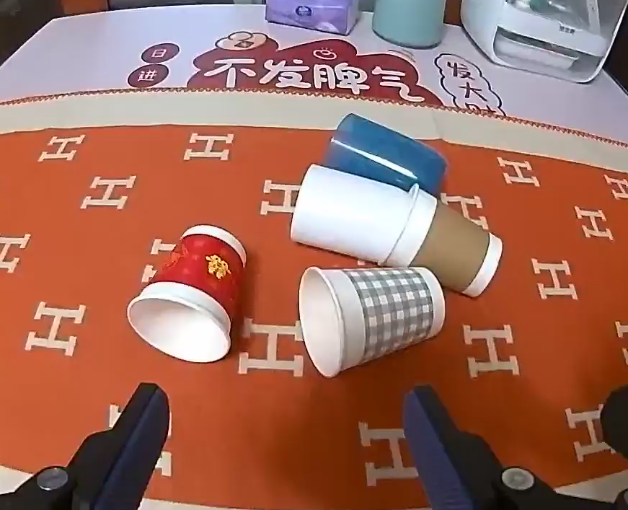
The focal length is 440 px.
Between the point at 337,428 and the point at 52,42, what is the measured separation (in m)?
0.773

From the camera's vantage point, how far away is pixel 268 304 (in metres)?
0.352

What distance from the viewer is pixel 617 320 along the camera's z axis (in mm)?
374

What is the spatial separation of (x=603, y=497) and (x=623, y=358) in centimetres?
14.1

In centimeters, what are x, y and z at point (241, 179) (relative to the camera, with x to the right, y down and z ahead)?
(-7.2, -7.6, 43.5)

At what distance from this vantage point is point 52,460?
252 millimetres

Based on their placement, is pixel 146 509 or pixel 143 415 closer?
pixel 143 415

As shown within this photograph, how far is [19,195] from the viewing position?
1.309 feet

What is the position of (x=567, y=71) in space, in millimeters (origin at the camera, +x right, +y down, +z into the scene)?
(470, -340, 673)

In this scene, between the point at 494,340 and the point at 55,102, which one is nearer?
the point at 494,340

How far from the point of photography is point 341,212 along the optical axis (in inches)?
13.65

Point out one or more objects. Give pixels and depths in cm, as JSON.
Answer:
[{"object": "teal canister", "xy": [412, 1], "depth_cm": 60.2}, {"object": "blue cup", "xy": [386, 153], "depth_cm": 39.3}, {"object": "grey checked cup", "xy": [376, 315], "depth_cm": 28.2}, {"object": "red paper cup", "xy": [195, 290], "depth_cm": 27.8}, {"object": "orange tablecloth", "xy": [11, 221], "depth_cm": 37.7}, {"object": "purple tissue box", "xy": [314, 5], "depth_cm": 63.3}]

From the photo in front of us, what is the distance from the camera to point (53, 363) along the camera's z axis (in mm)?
298

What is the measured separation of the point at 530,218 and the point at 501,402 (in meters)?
0.220

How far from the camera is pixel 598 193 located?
1.605ft

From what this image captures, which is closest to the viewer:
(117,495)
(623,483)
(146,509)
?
(117,495)

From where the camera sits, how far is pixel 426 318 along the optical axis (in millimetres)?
302

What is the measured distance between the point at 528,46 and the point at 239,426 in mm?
722
